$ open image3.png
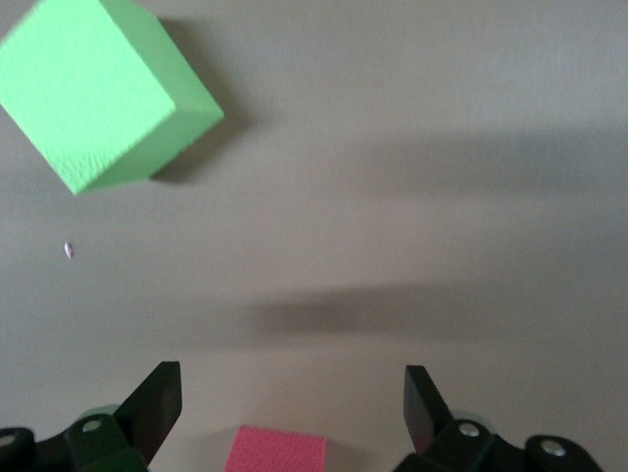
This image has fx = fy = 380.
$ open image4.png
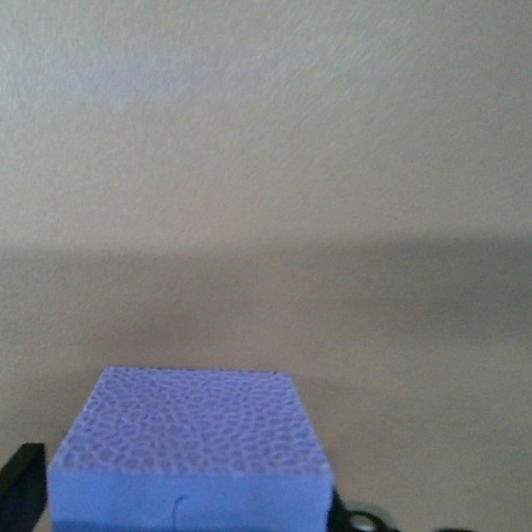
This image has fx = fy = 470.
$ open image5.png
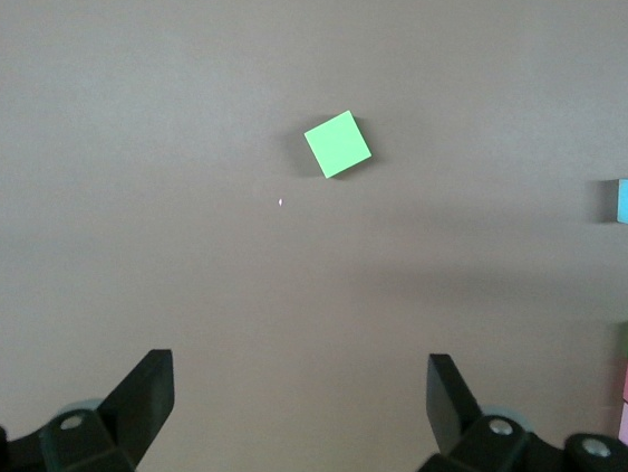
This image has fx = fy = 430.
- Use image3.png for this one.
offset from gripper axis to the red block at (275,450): Left by 0.7 inches and down by 3.1 inches.
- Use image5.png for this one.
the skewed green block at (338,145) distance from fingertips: 15.1 inches.
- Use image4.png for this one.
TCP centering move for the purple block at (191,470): Right by 0.4 inches and up by 1.3 inches.
